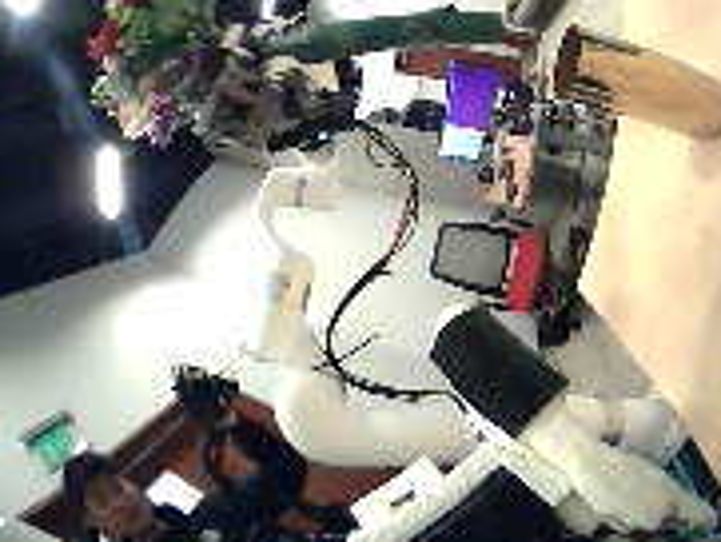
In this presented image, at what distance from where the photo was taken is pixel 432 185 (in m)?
2.515

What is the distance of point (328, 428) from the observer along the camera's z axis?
392 mm

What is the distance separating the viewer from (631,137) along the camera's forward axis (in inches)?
18.62

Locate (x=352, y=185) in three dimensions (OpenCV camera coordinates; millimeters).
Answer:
(-75, -774, 2699)

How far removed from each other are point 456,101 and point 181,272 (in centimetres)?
239.3

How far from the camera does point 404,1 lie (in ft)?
8.968

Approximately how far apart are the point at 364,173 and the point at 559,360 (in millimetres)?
2146

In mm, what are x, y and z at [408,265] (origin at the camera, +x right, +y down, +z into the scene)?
(364, -36, 2333)

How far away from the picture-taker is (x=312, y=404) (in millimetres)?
401

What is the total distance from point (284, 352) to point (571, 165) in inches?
97.10

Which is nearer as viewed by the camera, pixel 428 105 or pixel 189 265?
pixel 189 265

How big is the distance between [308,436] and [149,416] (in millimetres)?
1469

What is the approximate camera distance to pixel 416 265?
2332 millimetres

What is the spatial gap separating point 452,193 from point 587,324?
149.2 centimetres

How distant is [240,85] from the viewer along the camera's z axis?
0.784ft

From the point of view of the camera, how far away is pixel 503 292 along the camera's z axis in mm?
1885

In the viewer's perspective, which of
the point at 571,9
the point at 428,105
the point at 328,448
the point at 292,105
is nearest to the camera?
the point at 292,105

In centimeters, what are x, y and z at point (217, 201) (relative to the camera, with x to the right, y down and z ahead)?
(-132.5, -58.1, 257.7)

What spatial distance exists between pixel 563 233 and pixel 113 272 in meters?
3.547

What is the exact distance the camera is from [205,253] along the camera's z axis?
91.29 inches

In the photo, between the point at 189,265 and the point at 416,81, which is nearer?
the point at 189,265

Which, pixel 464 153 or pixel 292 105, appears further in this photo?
pixel 464 153

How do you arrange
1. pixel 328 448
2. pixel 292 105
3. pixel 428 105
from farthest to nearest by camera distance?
pixel 428 105, pixel 328 448, pixel 292 105
